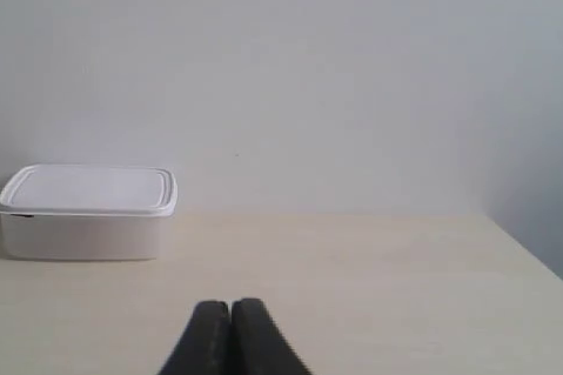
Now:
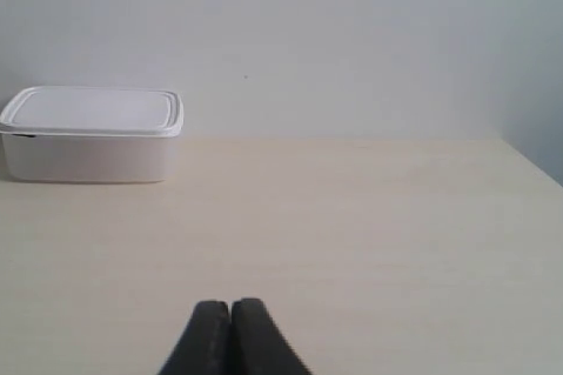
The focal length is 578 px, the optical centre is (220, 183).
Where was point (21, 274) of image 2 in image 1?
[14, 358]
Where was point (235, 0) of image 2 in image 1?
[227, 85]
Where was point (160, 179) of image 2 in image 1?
[153, 256]
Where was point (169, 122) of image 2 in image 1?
[163, 202]
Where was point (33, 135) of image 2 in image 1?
[31, 215]
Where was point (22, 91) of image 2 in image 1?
[21, 170]
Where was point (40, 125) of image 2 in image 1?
[38, 205]
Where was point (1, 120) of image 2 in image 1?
[0, 200]
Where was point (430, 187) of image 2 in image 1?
[418, 265]
